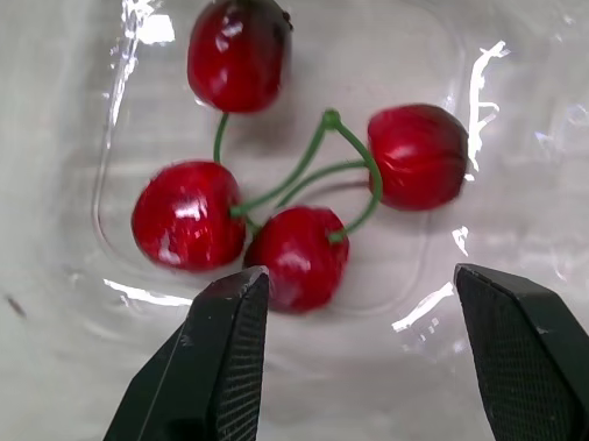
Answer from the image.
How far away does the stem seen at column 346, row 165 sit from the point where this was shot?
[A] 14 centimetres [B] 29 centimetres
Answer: [A] 14 centimetres
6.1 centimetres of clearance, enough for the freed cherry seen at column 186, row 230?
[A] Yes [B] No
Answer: [A] Yes
